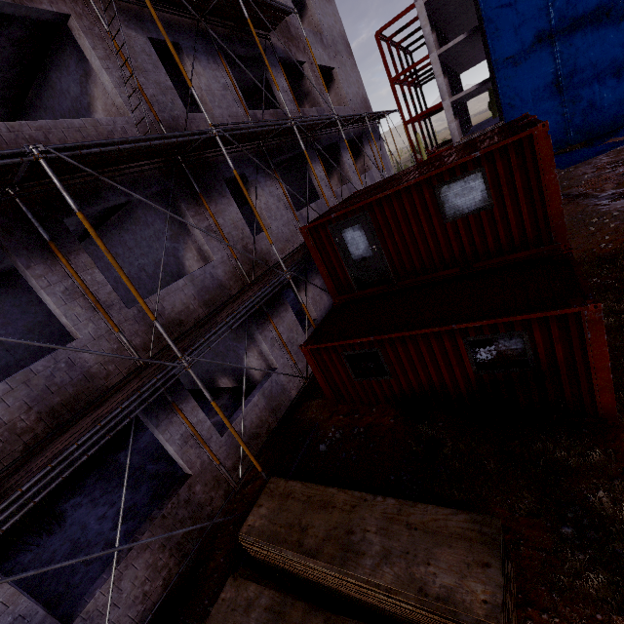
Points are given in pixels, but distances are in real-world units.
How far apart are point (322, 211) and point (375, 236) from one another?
678 cm

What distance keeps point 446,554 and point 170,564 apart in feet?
19.4

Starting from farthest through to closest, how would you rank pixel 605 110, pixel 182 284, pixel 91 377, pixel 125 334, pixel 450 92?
pixel 450 92
pixel 605 110
pixel 182 284
pixel 125 334
pixel 91 377

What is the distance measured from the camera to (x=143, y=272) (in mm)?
11703

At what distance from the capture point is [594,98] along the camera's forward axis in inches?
939

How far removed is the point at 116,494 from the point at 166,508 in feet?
15.1

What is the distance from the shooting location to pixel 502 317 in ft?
18.6

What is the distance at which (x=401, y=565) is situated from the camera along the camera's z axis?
424 cm

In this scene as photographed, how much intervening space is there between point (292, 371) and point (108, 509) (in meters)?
6.89

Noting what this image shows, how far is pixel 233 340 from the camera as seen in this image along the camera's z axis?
11438mm

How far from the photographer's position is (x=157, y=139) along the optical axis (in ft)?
21.6

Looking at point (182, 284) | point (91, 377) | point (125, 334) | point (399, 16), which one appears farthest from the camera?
point (399, 16)

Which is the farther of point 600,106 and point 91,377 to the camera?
point 600,106

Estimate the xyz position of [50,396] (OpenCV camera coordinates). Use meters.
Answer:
(-4.72, 1.52, 5.62)

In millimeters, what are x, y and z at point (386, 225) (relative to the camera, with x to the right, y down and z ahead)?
(1980, -2290, 8281)

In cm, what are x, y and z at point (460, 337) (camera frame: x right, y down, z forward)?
(296, 51, 621)

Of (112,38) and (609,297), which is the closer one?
(112,38)

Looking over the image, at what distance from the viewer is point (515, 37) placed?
78.7ft

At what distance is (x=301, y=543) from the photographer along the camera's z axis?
5.13 metres

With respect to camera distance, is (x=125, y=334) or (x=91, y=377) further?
(x=125, y=334)

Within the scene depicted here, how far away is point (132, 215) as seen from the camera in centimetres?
1035

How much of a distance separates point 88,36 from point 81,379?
7.92 meters

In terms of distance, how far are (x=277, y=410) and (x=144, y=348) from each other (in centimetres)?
463
